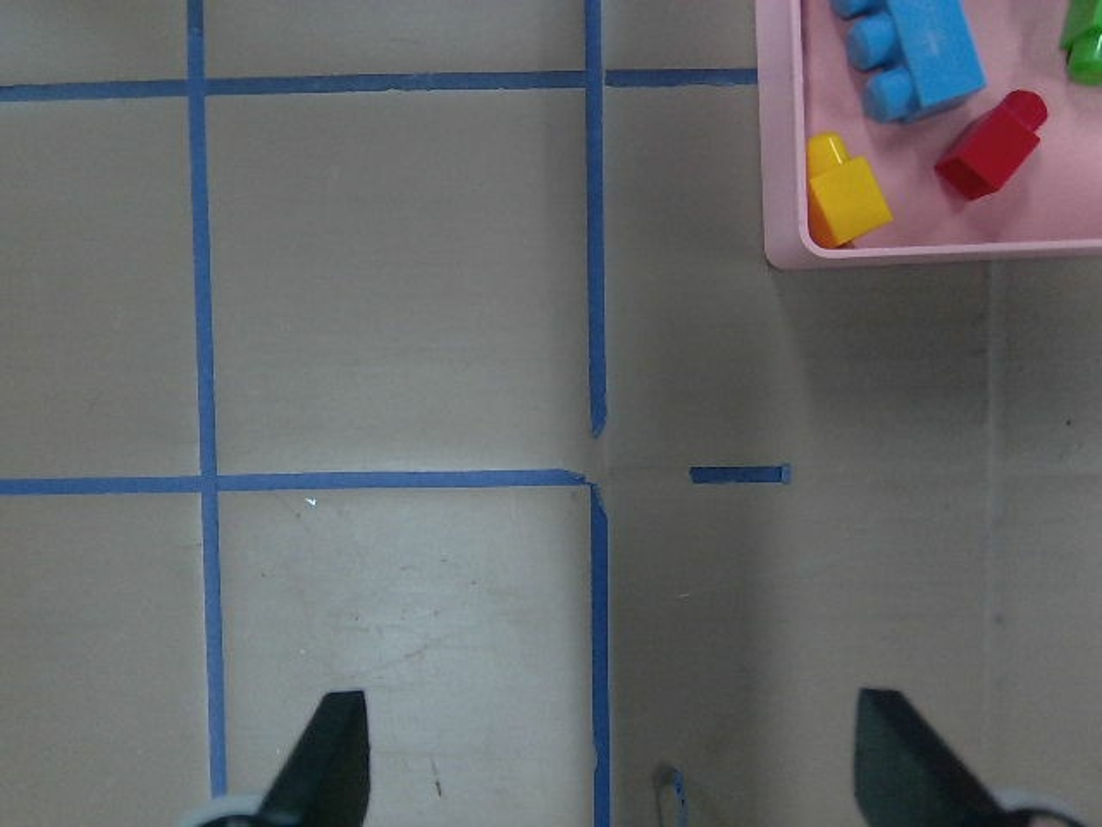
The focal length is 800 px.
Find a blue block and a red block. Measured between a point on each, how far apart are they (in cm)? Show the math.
Blue block: at (920, 42), depth ~ 44.1 cm
Red block: at (996, 145), depth ~ 44.5 cm
Gap across the image ~ 7.1 cm
Depth gap = 44.5 - 44.1 = 0.4 cm
Straight-line distance = sqrt(gap across the image**2 + depth gap**2) = sqrt(7.1**2 + 0.4**2) = 7.1 cm
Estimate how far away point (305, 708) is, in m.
0.499
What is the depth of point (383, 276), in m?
0.487
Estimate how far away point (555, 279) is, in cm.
48.5
